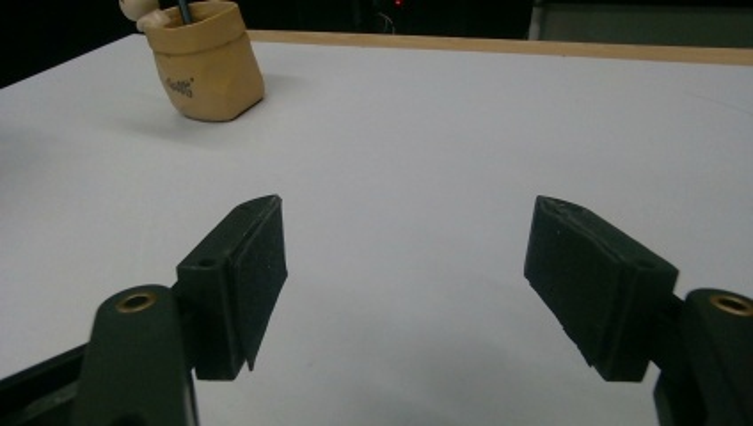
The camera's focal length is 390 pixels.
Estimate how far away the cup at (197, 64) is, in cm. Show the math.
Physical span ≈ 7.4 cm
Endpoints: (161, 76), (250, 48)
Span in the image = sqrt((250 - 161)^2 + (76 - 48)^2) = 93 px
Depth = focal length * physical span / span in the image = 390 * 7.4 / 93 = 31.0 cm
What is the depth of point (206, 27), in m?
0.276
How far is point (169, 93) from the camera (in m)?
0.320
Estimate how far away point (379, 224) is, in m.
0.205
